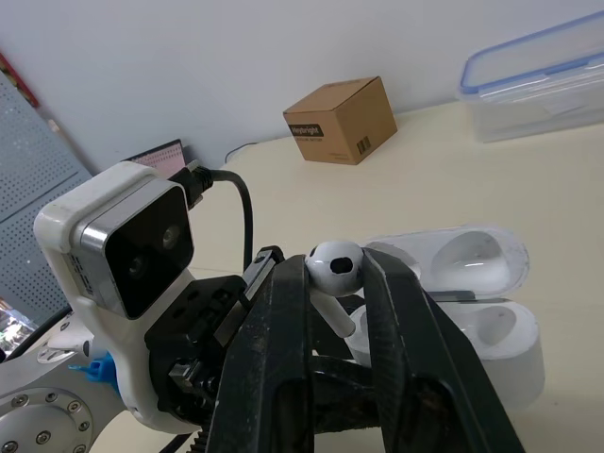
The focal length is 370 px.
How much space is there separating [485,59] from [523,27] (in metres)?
0.067

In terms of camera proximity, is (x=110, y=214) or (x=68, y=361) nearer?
(x=110, y=214)

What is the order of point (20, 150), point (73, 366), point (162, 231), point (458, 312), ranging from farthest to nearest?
point (20, 150) → point (73, 366) → point (162, 231) → point (458, 312)

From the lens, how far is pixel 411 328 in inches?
2.55

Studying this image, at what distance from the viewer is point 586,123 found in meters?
0.386

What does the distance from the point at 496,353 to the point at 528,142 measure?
1.334ft

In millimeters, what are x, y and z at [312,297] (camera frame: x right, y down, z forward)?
(3, 20, 106)

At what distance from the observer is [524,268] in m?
0.097

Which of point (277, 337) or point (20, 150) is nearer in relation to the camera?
point (277, 337)

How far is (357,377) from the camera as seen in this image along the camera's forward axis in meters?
0.106

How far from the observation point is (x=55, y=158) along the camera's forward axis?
50.90 inches

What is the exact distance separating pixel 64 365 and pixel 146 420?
0.186 feet

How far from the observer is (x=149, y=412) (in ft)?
0.499

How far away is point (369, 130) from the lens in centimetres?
55.6

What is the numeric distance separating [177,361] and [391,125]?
20.41 inches

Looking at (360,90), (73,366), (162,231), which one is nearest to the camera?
(162,231)

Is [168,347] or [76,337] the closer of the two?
[168,347]

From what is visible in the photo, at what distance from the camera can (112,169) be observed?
13.9cm

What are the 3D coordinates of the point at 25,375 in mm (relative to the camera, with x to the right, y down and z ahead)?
(-136, 72, 177)

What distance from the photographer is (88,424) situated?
184mm

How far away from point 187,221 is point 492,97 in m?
0.384

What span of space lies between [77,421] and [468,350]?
0.196 metres

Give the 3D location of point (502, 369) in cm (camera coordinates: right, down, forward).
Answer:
(4.8, 3.4, 8.7)
